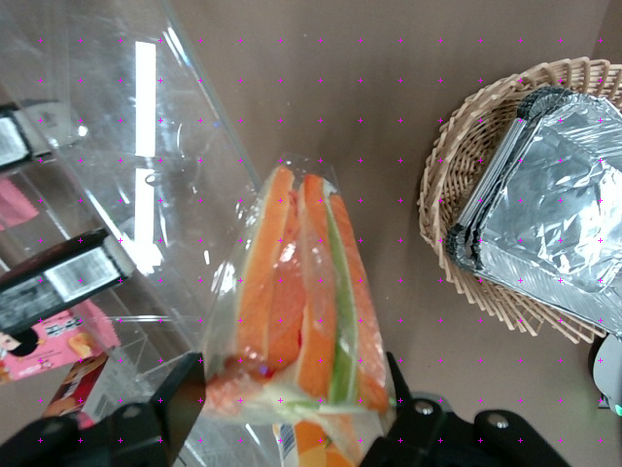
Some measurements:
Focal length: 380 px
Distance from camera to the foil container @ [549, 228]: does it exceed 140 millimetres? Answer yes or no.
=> yes
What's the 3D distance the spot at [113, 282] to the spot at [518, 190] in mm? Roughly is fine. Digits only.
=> 329
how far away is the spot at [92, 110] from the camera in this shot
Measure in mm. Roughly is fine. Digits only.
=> 217
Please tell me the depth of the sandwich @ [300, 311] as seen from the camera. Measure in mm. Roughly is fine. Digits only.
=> 122
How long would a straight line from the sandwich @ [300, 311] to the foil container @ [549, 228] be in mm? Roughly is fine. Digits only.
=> 321
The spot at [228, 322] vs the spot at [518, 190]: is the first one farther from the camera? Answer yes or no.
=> no
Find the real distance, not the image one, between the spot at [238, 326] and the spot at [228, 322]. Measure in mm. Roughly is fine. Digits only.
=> 10
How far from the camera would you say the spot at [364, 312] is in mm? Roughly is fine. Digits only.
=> 128
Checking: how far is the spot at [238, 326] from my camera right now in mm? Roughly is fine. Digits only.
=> 114
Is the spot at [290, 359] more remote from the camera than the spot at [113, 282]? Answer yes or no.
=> no
